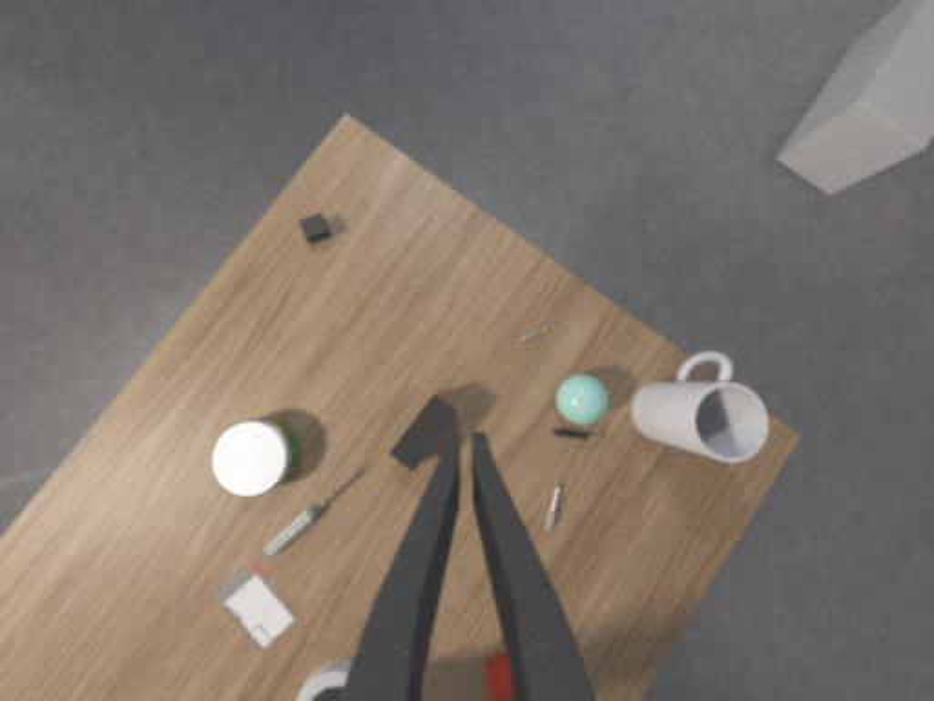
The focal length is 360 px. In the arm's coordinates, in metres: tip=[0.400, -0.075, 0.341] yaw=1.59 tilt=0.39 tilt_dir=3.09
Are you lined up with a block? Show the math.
Block: pixel (424, 433)
Where the gripper would land: (459, 407)
Offset right in the image: about -0.039 m
Offset up in the image: about -0.024 m
Image right, in the arm's axes = (cos(yaw), sin(yaw)) = (cos(1.59), sin(1.59)) = (-0.019, 1.000)
Image up, in the arm's axes = (-sin(yaw), cos(yaw)) = (-1.000, -0.019)
Move = offset right * image right + offset up * image up = -0.039 * (-0.019, 1.000) + (-0.024) * (-1.000, -0.019) = (0.025, -0.039) m
New position = tip + move = (0.400, -0.075) + (0.025, -0.039) = (0.425, -0.114) m
Distance to move = sqrt(0.025^2 + (-0.039)^2) = 0.046 m
Lined up (within 0.02 m)? 0.046 >= 0.02, so no
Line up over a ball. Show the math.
Ball: pixel (582, 398)
Where the gripper would land: (459, 407)
Offset right in the image: about 0.134 m
Offset up in the image: about 0.012 m
Image right, in the arm's axes = (cos(yaw), sin(yaw)) = (cos(1.59), sin(1.59)) = (-0.019, 1.000)
Image up, in the arm's axes = (-sin(yaw), cos(yaw)) = (-1.000, -0.019)
Move = offset right * image right + offset up * image up = 0.134 * (-0.019, 1.000) + 0.012 * (-1.000, -0.019) = (-0.015, 0.134) m
New position = tip + move = (0.400, -0.075) + (-0.015, 0.134) = (0.385, 0.059) m
Distance to move = sqrt((-0.015)^2 + 0.134^2) = 0.135 m
Lined up already (within 0.02 m)? 0.135 >= 0.02, so no
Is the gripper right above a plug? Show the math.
Plug: pixel (575, 435)
Where the gripper would land: (459, 407)
Offset right in the image: about 0.140 m
Offset up in the image: about -0.035 m
Image right, in the arm's axes = (cos(yaw), sin(yaw)) = (cos(1.59), sin(1.59)) = (-0.019, 1.000)
Image up, in the arm's axes = (-sin(yaw), cos(yaw)) = (-1.000, -0.019)
Move = offset right * image right + offset up * image up = 0.140 * (-0.019, 1.000) + (-0.035) * (-1.000, -0.019) = (0.032, 0.141) m
New position = tip + move = (0.400, -0.075) + (0.032, 0.141) = (0.432, 0.066) m
Distance to move = sqrt(0.032^2 + 0.141^2) = 0.145 m
Lined up (within 0.02 m)? 0.145 >= 0.02, so no
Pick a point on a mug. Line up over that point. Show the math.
Mug: pixel (717, 415)
Where the gripper would land: (459, 407)
Offset right in the image: about 0.285 m
Offset up in the image: about -0.007 m
Image right, in the arm's axes = (cos(yaw), sin(yaw)) = (cos(1.59), sin(1.59)) = (-0.019, 1.000)
Image up, in the arm's axes = (-sin(yaw), cos(yaw)) = (-1.000, -0.019)
Move = offset right * image right + offset up * image up = 0.285 * (-0.019, 1.000) + (-0.007) * (-1.000, -0.019) = (0.002, 0.285) m
New position = tip + move = (0.400, -0.075) + (0.002, 0.285) = (0.402, 0.210) m
Distance to move = sqrt(0.002^2 + 0.285^2) = 0.285 m
Lined up already (within 0.02 m)? 0.285 >= 0.02, so no
